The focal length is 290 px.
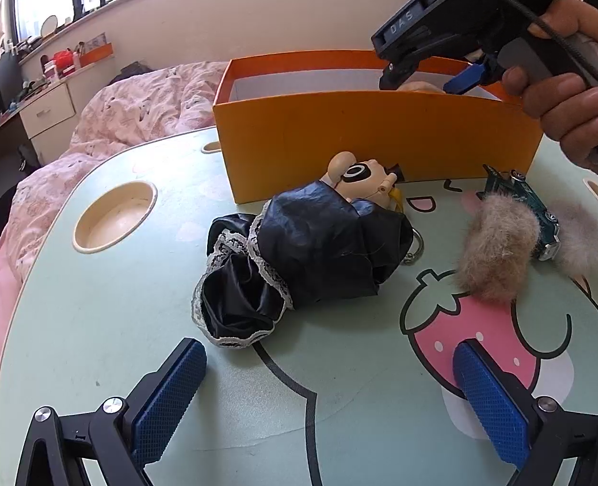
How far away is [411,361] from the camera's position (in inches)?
4.18

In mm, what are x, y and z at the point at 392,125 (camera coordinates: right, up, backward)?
(51, 67, -150)

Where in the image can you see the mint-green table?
[91,320]

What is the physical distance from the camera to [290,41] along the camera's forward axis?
1.114 m

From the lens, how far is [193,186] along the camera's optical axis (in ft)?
0.665

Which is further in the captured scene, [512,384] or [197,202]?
[197,202]

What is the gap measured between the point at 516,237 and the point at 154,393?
0.149m

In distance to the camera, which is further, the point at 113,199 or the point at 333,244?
the point at 113,199

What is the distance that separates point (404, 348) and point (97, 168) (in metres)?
0.329

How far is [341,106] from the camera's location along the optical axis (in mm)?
139

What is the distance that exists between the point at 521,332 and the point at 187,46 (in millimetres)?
1510

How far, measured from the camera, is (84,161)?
1.846 ft

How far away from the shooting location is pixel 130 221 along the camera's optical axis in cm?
18.9

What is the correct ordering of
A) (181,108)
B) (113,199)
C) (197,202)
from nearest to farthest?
(197,202), (113,199), (181,108)

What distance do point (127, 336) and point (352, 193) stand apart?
0.130 meters

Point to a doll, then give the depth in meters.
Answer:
(359, 174), 0.139 meters

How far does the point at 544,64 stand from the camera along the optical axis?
86 mm

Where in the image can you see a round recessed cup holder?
[115,215]

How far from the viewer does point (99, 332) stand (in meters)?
0.124

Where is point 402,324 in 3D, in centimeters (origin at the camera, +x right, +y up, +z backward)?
(4.5, -3.5, -11.9)

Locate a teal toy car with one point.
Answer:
(533, 208)
